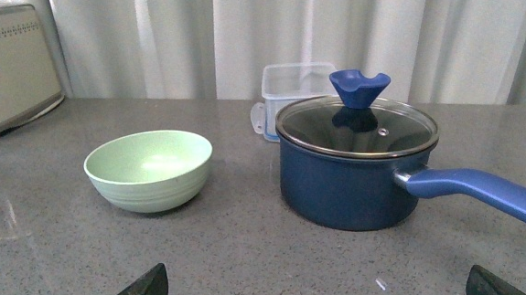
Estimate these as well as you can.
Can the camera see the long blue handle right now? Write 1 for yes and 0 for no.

1

